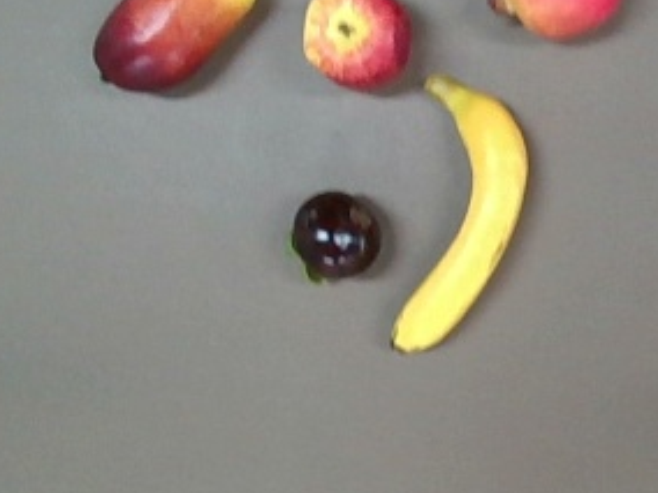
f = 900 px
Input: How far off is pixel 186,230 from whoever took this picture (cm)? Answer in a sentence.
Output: The camera is separated from pixel 186,230 by 68.6 centimeters.
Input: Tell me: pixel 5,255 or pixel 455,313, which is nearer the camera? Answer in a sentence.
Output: For pixel 5,255 versus pixel 455,313, closer to the camera is pixel 455,313.
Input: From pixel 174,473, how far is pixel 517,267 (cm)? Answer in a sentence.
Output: Pixel 174,473 and pixel 517,267 are 30.3 centimeters apart.
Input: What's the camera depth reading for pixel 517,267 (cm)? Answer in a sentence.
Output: The distance between the lens and pixel 517,267 is 62.2 centimeters.
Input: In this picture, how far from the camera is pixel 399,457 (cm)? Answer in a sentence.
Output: The camera sees pixel 399,457 at a depth of 65.6 centimeters.
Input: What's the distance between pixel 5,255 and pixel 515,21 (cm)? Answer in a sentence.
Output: The distance from pixel 5,255 to pixel 515,21 is 41.6 centimeters.
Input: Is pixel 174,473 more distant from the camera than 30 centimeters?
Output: yes
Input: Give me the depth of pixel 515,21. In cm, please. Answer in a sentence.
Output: Measured from the camera, pixel 515,21 is 61.0 centimeters away.
